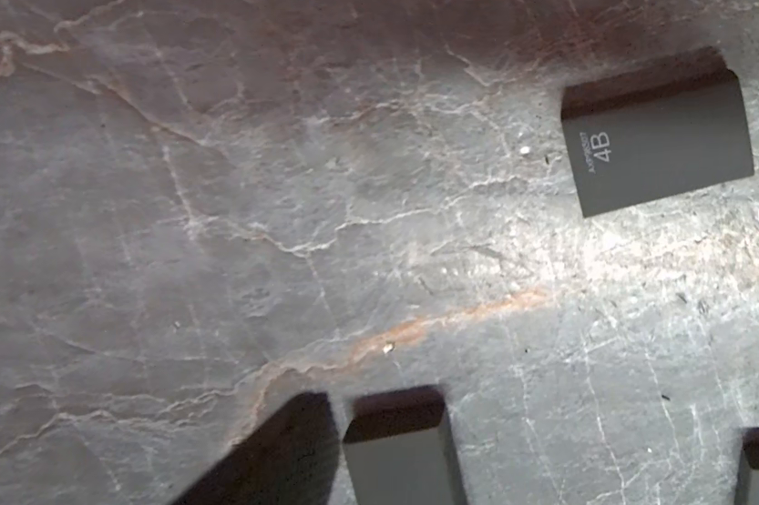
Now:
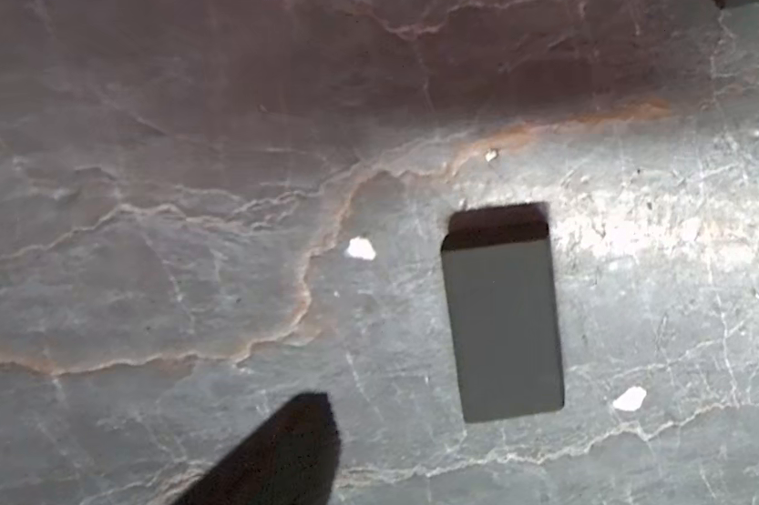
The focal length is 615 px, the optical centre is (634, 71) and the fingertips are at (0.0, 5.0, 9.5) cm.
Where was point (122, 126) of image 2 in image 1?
[54, 348]
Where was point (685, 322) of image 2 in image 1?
[583, 477]
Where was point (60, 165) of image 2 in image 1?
[2, 385]
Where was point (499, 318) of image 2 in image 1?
[402, 497]
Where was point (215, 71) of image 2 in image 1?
[133, 296]
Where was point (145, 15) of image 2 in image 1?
[65, 255]
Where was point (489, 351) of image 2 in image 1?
out of view
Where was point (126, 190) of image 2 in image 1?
[62, 401]
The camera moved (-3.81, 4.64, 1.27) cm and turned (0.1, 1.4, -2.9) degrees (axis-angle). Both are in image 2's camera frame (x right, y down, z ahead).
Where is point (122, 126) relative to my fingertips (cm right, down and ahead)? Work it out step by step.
In image 1: (54, 348)
Lens distortion: small
Corrected for the turn = (54, 348) rotated by (-0.1, -1.4, 2.9) degrees = (11, 325)
Shift in y = 325 − 126 = 199 px
Pixels from centre = 325 − 71 = 254 px
Depth = (focal length × move down − pixels from centre × move ahead) / shift = (615 × 4.64 − 254 × 1.27) / 199 = (2853.6 − 322.58) / 199 = 2531.02 / 199 = 12.7 cm
Right of the camera = (x − centre x) × depth / focal length = (122 − 634) × 12.7 / 615 = -10.6 cm
Down from the camera = (y − centre y) × depth / focal length = (126 − 71) × 12.7 / 615 = 1.1 cm
Offset = (right, down, depth) − fingertips = (-10.6, 1.1, 12.7) − (0.0, 5.0, 9.5) = (-10.6, -3.9, 3.2) cm
If I closed now, would that point be between the fingertips? no
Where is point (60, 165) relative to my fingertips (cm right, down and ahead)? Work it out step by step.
In image 1: (2, 385)
Lens distortion: small
Corrected for the turn = (2, 385) rotated by (-0.1, -1.4, 2.9) degrees = (-46, 361)
Shift in y = 361 − 165 = 196 px
Pixels from centre = 361 − 71 = 290 px
Depth = (focal length × move down − pixels from centre × move ahead) / shift = (615 × 4.64 − 290 × 1.27) / 196 = (2853.6 − 368.3) / 196 = 2485.3 / 196 = 12.7 cm
Right of the camera = (x − centre x) × depth / focal length = (60 − 634) × 12.7 / 615 = -11.9 cm
Down from the camera = (y − centre y) × depth / focal length = (165 − 71) × 12.7 / 615 = 1.9 cm
Offset = (right, down, depth) − fingertips = (-11.9, 1.9, 12.7) − (0.0, 5.0, 9.5) = (-11.9, -3.1, 3.2) cm
If I closed now, would that point be between the fingertips? no
